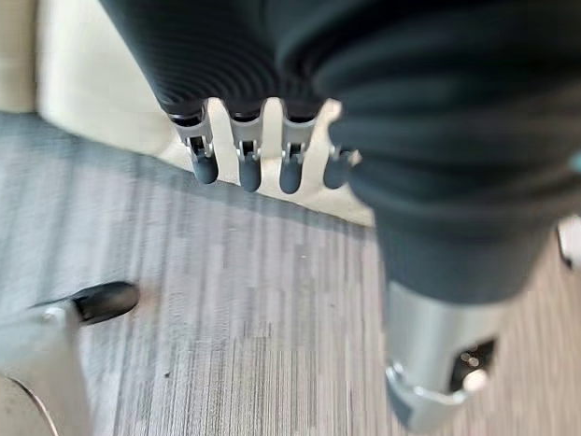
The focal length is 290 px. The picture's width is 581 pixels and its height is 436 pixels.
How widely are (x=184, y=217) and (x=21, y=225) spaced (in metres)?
0.27

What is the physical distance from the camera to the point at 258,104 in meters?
0.08

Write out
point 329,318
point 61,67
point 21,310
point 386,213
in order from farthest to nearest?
point 329,318 > point 21,310 > point 61,67 > point 386,213

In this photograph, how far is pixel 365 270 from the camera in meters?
1.03

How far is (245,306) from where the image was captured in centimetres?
70.3

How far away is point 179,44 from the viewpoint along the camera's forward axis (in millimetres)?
63

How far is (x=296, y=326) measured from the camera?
2.588 ft

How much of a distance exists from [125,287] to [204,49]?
601 millimetres

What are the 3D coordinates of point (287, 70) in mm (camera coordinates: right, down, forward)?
(-1, -31, 64)

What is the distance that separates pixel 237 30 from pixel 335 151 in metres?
0.06

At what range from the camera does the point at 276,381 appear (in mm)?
719

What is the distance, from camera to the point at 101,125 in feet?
1.51

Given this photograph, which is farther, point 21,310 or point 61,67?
point 21,310

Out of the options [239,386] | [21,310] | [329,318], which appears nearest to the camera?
[21,310]

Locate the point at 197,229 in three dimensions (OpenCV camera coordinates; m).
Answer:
(-0.212, 0.026, 0.668)

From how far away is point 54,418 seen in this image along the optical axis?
24.4 centimetres

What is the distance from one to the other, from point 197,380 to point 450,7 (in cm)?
71.4

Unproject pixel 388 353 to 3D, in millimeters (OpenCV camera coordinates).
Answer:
(25, 34, 72)

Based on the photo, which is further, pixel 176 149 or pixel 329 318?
pixel 329 318

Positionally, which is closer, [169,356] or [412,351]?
[412,351]

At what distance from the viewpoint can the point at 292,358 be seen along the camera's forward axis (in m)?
0.76

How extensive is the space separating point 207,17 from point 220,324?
0.68 metres

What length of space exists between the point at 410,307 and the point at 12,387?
0.32m
